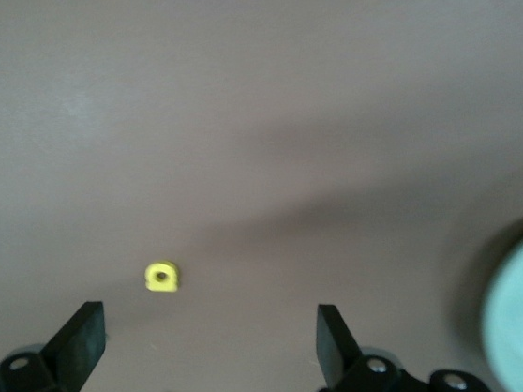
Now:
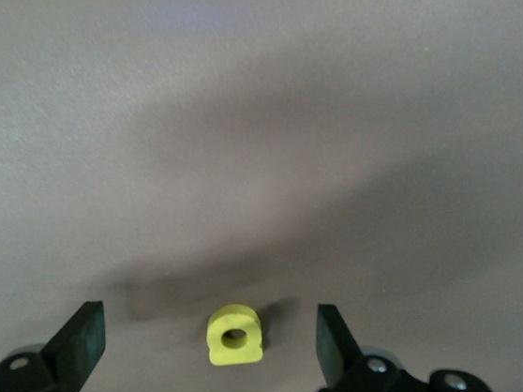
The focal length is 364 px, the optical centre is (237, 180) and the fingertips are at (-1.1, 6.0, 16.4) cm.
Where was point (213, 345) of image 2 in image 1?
[149, 279]
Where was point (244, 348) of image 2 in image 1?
[167, 283]
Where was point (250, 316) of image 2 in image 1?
[172, 267]
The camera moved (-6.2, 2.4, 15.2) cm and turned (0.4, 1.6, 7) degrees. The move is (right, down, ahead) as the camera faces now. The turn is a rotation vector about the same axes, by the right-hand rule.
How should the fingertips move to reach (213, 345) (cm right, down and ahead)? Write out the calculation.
Same point in image 1: (149, 279)
Lens distortion: small
Without the rotation = (149, 279) rotated by (-0.4, -1.6, -7) degrees = (151, 293)
Shift in x = 151 − 213 = -62 px
Pixels from centre = 151 − 237 = -86 px
Depth = (focal length × move right − pixels from centre × move ahead) ÷ shift = (364 × (-6.2) − (-86) × 15.2) ÷ (-62) = (-2256.8 − (-1307.2)) ÷ (-62) = -949.6 ÷ (-62) = 15.3 cm
Right of the camera = (x − centre x) × depth ÷ focal length = (213 − 237) × 15.3 ÷ 364 = -1.0 cm
Down from the camera = (y − centre y) × depth ÷ focal length = (345 − 180) × 15.3 ÷ 364 = 6.9 cm
Offset = (right, down, depth) − fingertips = (-1.0, 6.9, 15.3) − (-1.1, 6.0, 16.4) = (0.1, 0.9, -1.1) cm
Is that point where the fingertips would close? yes
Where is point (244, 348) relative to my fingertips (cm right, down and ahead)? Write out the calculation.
Same point in image 1: (167, 283)
Lens distortion: small
Without the rotation = (167, 283) rotated by (-0.4, -1.6, -7) degrees = (170, 295)
Shift in x = 170 − 244 = -74 px
Pixels from centre = 170 − 237 = -67 px
Depth = (focal length × move right − pixels from centre × move ahead) ÷ shift = (364 × (-6.2) − (-67) × 15.2) ÷ (-74) = (-2256.8 − (-1018.4)) ÷ (-74) = -1238.4 ÷ (-74) = 16.7 cm
Right of the camera = (x − centre x) × depth ÷ focal length = (244 − 237) × 16.7 ÷ 364 = 0.3 cm
Down from the camera = (y − centre y) × depth ÷ focal length = (348 − 180) × 16.7 ÷ 364 = 7.7 cm
Offset = (right, down, depth) − fingertips = (0.3, 7.7, 16.7) − (-1.1, 6.0, 16.4) = (1.4, 1.7, 0.3) cm
Is that point where the fingertips would close? no
